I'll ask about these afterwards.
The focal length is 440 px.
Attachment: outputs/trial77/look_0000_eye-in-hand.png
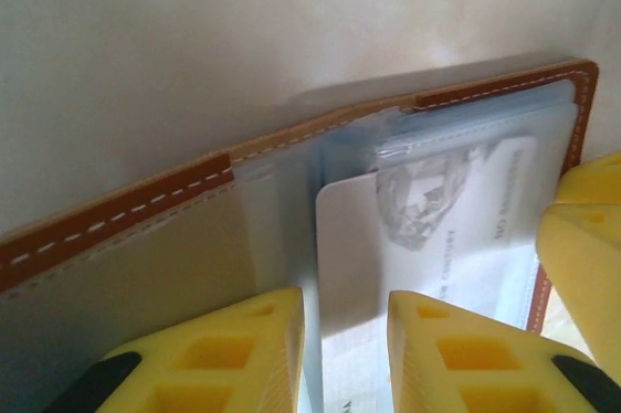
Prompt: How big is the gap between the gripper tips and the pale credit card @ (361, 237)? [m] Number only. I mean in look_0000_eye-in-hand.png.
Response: 0.017

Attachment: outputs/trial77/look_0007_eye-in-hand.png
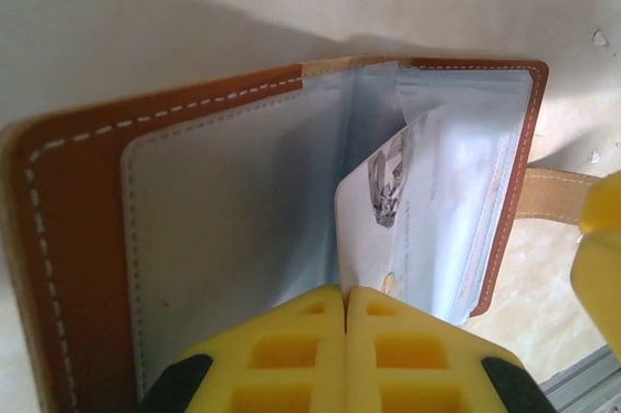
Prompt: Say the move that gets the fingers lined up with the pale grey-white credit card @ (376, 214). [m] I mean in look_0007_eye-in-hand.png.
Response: 0.007 to the right, 0.015 up

